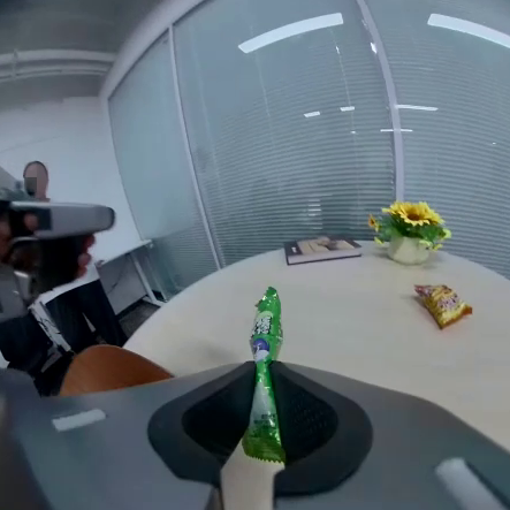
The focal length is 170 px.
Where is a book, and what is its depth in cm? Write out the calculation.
Pixel: (321, 250)
Endpoints: (284, 253), (358, 244)
Span in the image = sqrt((358 - 284)^2 + (253 - 244)^2) = 75 px
Real span ≈ 24.3 cm
Distance = focal length * real span / span in the image = 170 * 24.3 / 75 = 55.1 cm
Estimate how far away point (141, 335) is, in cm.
33.0
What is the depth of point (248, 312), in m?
0.359
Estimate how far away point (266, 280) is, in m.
0.472
